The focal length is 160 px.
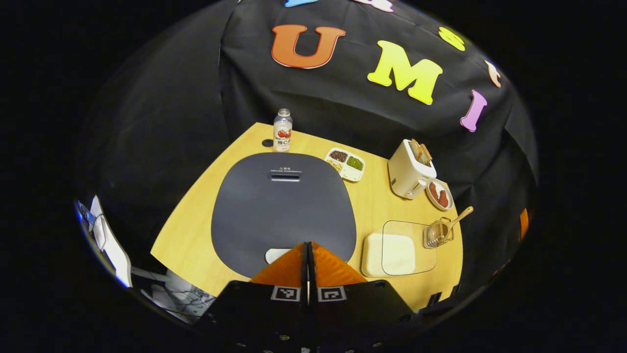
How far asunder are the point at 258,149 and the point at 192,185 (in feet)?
1.857

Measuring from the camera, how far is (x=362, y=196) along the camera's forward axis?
0.475m

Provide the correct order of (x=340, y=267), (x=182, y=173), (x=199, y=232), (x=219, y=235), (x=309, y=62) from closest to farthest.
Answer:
1. (x=340, y=267)
2. (x=219, y=235)
3. (x=199, y=232)
4. (x=309, y=62)
5. (x=182, y=173)

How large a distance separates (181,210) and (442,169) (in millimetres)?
1188

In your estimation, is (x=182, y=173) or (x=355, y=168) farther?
(x=182, y=173)

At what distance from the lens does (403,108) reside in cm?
56.1

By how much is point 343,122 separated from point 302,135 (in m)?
0.197

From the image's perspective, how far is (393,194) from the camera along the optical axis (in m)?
0.506

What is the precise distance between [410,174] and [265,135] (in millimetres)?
588

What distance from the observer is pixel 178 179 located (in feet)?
2.041

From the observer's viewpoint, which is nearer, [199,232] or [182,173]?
[199,232]

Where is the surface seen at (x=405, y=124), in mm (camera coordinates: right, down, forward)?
(448, -291, 613)

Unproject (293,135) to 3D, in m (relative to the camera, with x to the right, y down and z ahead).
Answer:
(-0.081, -0.211, 0.654)

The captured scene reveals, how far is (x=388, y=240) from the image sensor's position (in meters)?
0.343

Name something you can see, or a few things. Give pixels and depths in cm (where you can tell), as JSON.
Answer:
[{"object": "rice dish", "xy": [388, 254], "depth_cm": 31.6}, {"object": "rice cooker", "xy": [283, 208]}, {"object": "chopstick holder", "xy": [438, 233], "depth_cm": 32.7}, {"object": "wooden spoon", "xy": [459, 217]}]

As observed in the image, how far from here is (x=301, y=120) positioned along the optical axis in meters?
0.684

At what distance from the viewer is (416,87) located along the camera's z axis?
18.17 inches

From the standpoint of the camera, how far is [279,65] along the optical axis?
1.589 feet
